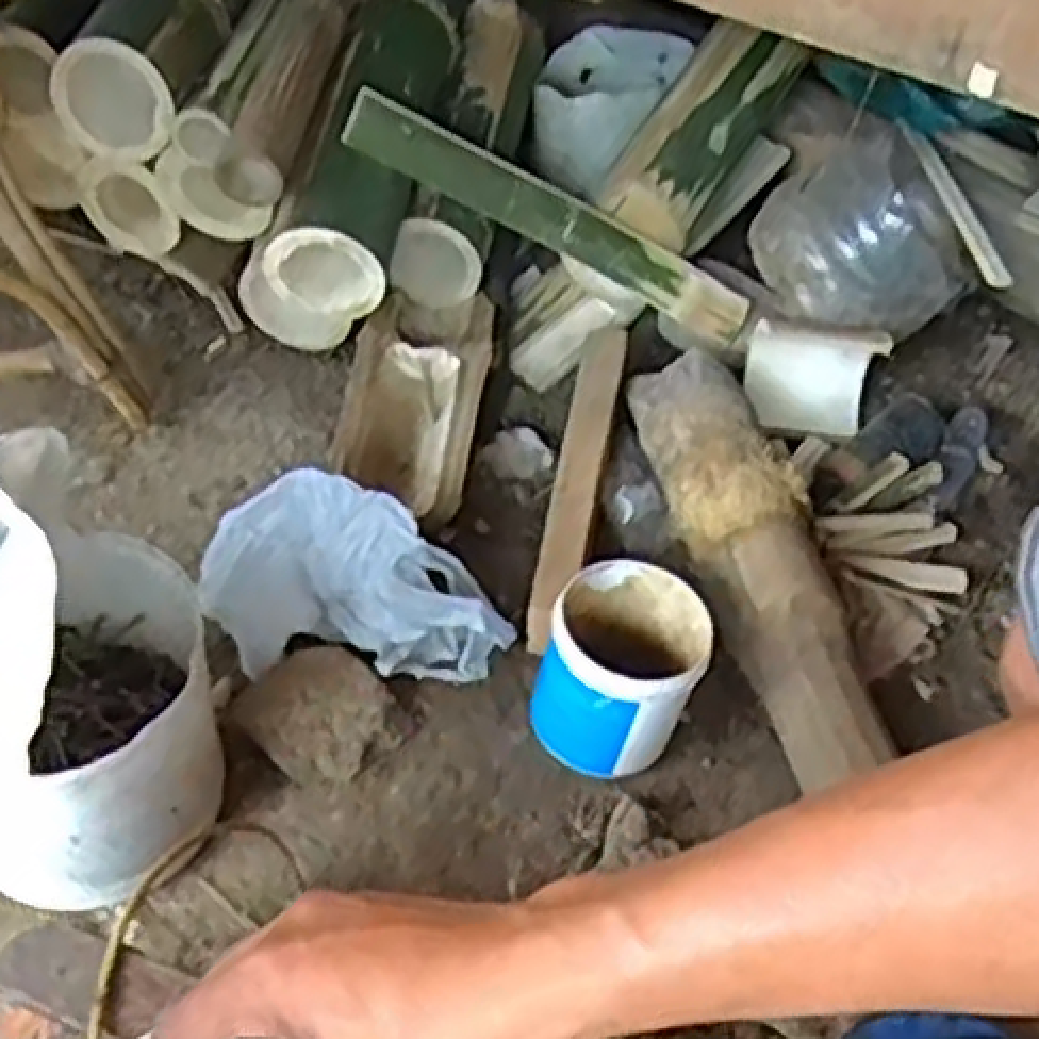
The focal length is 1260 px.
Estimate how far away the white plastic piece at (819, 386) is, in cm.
104.4
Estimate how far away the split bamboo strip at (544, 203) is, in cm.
99.0
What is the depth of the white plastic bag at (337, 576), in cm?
80.4
